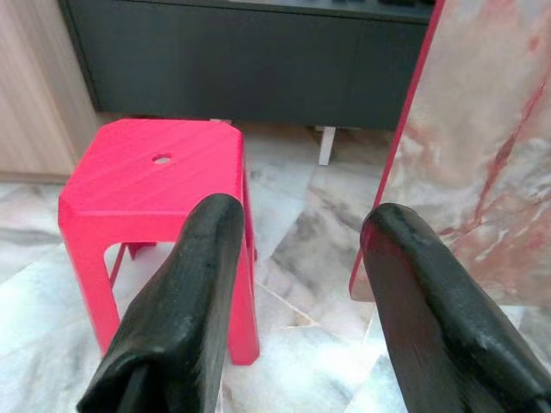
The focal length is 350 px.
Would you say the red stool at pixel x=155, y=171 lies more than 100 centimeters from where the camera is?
Nope
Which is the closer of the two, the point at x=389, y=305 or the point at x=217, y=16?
That's the point at x=389, y=305.
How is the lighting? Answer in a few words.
Bright and fairly even.
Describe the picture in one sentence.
Two black gripper fingers point toward a red plastic stool on a marble-look tiled floor, with a dark cabinet behind and a red-edged, marble-patterned panel on the right.
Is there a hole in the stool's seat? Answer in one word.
Yes
